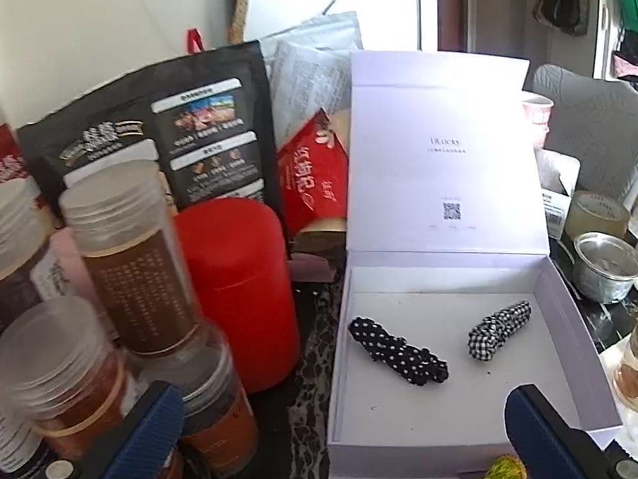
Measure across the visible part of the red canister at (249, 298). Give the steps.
Real span ≈ 16.5 cm
Edges: (218, 198), (277, 383)
Apparent span = √((277 - 218)² + (383 - 198)²) = 194 px
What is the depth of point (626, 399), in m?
0.287
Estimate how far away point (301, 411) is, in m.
0.328
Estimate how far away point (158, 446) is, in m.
0.088
